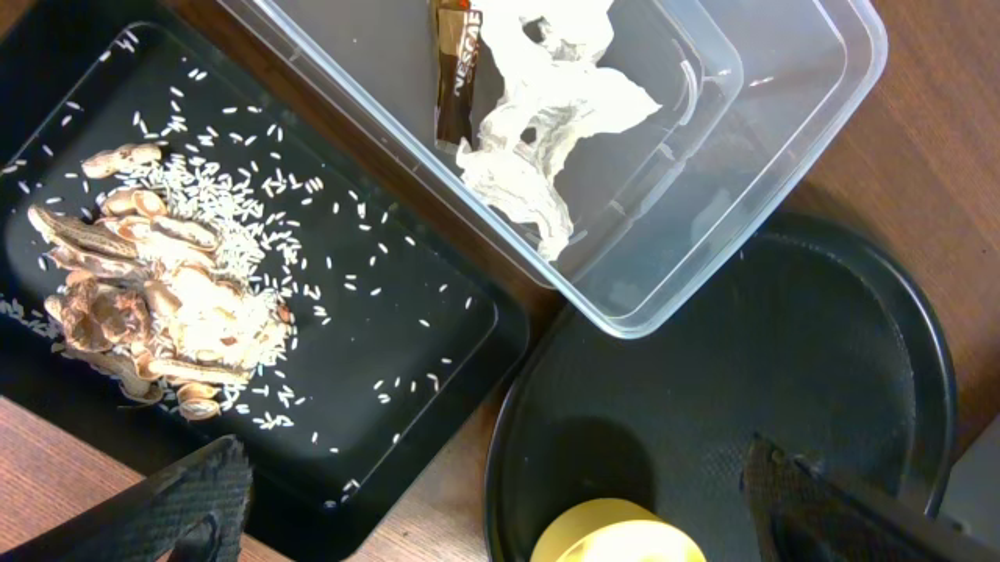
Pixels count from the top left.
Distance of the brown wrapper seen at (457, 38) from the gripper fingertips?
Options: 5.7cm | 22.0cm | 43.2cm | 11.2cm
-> 22.0cm
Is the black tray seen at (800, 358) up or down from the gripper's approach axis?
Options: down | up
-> down
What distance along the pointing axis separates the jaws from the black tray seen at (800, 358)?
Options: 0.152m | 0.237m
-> 0.237m
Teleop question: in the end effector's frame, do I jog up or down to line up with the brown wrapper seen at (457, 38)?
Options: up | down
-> up
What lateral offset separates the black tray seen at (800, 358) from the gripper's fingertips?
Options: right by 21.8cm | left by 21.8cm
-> right by 21.8cm
